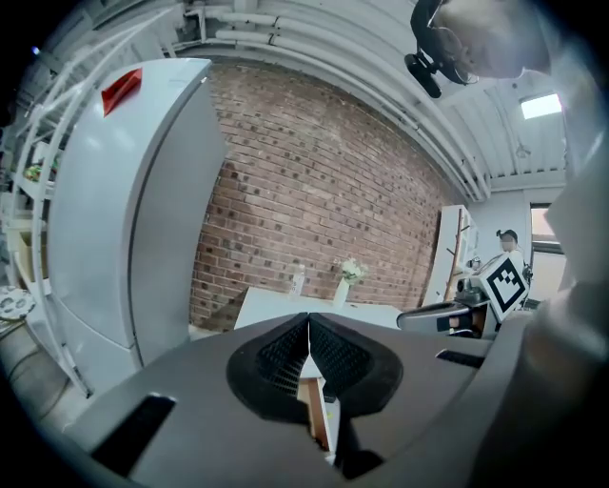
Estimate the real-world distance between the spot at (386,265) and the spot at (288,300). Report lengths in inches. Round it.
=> They're about 34 in apart.
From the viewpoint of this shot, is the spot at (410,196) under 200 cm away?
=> yes
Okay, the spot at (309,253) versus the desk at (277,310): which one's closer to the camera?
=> Looks like the desk at (277,310).
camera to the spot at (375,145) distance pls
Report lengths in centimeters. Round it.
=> Looks like 101 cm.
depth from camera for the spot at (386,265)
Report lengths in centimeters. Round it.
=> It's 112 cm away.
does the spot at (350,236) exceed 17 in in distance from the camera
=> yes
